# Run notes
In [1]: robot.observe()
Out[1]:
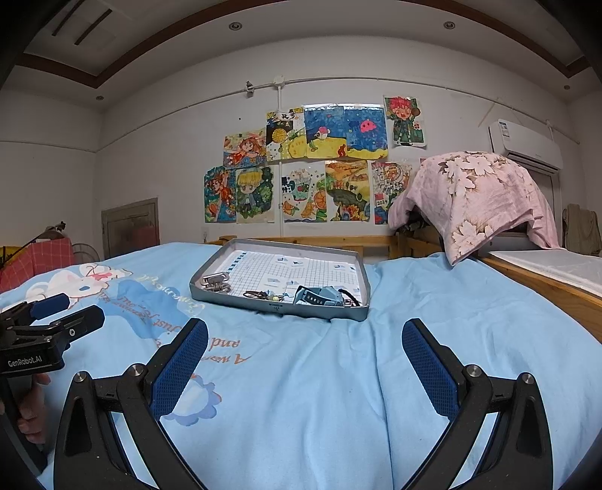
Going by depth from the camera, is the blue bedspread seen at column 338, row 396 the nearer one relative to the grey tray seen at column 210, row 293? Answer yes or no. yes
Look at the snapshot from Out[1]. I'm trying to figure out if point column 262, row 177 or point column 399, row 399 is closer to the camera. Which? point column 399, row 399
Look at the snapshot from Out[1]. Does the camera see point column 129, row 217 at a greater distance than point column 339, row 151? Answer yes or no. yes
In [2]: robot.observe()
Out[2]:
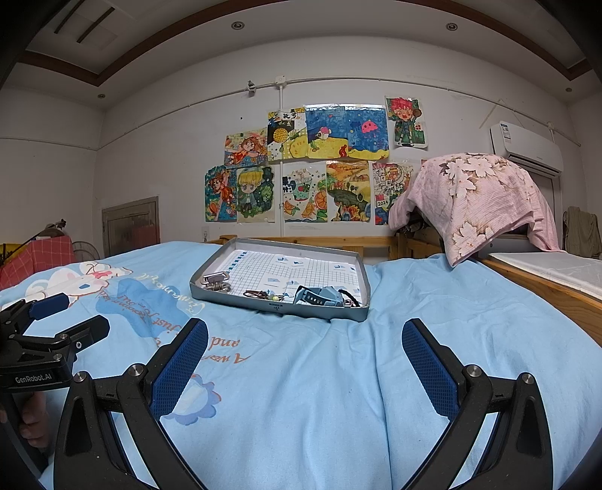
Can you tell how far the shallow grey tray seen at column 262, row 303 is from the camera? 39.4 cm
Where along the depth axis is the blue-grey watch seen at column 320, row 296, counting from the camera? 38.1 cm
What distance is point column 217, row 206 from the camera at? 143.0 cm
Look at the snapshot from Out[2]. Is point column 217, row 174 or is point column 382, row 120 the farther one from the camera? point column 217, row 174
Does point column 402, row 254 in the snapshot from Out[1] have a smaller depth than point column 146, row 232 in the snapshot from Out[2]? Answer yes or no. yes
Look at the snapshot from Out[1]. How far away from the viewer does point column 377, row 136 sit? 120.7 cm
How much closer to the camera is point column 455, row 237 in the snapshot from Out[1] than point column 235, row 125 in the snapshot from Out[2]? 86.0 cm
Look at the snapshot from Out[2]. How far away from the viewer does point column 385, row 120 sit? 118.1 cm
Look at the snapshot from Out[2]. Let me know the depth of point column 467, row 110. 105.2 cm
